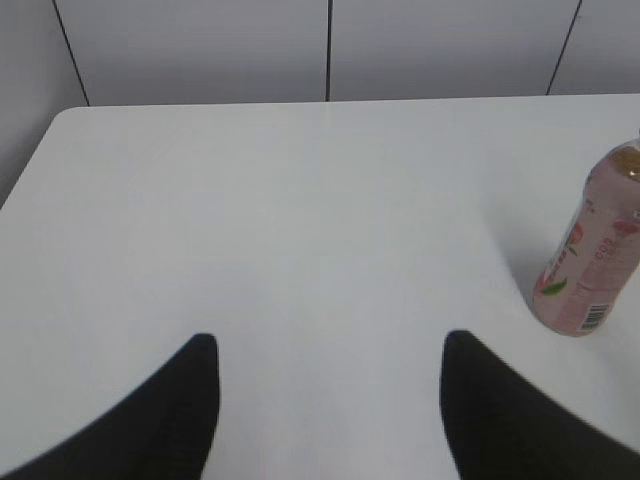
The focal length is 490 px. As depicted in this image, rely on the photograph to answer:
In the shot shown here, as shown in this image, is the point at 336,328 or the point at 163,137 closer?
the point at 336,328

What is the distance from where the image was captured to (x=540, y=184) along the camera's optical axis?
58.8cm

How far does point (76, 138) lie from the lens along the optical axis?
63.4 centimetres

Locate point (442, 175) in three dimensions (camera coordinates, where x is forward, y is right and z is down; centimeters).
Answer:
(59.6, 14.8, -5.8)

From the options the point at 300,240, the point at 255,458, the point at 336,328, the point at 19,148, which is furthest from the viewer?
the point at 19,148

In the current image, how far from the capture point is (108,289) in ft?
1.497

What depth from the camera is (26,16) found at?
2.092 feet

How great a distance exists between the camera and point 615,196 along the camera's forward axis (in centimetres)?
34.0

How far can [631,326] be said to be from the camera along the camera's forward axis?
439mm

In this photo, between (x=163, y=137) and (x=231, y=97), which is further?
(x=231, y=97)

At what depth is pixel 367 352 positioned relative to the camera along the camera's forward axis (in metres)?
0.413

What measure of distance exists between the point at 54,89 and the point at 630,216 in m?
0.718

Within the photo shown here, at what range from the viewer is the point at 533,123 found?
27.01 inches

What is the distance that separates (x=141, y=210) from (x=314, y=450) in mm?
318

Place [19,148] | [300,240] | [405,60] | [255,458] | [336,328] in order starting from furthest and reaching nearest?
[405,60] → [19,148] → [300,240] → [336,328] → [255,458]

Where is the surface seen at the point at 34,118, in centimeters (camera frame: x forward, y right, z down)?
(66.1, -38.0, -13.9)

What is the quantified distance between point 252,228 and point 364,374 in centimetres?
20.0

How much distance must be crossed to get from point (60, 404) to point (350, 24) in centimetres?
59.2

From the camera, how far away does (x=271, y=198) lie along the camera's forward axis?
0.558m

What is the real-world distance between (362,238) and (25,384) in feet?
1.052

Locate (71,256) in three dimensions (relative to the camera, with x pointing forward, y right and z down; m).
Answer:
(0.486, -0.243, 0.032)

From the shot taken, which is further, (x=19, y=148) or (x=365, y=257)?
(x=19, y=148)

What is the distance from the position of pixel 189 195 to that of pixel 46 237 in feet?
0.485
